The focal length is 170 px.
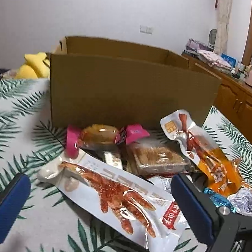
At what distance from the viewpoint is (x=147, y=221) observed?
0.452ft

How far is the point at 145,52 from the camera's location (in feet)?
1.484

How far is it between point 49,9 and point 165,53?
5.789ft

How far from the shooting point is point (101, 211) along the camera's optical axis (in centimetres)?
14.7

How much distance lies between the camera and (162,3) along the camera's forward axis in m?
1.699

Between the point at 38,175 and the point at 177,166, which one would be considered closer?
the point at 38,175

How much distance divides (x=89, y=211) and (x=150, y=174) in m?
0.096

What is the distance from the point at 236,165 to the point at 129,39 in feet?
6.652

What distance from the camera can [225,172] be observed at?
0.218 metres

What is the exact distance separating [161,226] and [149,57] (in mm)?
442

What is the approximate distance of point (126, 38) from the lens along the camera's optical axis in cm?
190.0

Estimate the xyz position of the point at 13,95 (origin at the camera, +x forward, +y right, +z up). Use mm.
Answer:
(321, -256, 73)

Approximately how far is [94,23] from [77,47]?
1653mm

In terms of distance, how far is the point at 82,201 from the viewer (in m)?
0.156

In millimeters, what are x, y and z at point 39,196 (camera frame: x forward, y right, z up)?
(158, -94, -79)

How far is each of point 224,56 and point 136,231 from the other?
2.239 m

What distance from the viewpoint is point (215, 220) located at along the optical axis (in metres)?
0.064

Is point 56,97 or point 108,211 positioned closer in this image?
point 108,211

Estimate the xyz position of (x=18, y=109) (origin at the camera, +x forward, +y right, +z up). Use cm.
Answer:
(28.0, -20.8, 3.3)

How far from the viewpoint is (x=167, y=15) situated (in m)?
1.806

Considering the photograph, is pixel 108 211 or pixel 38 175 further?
pixel 38 175

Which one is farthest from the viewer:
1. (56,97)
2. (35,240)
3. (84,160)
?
(56,97)

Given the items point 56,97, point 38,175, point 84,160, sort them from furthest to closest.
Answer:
point 56,97, point 84,160, point 38,175
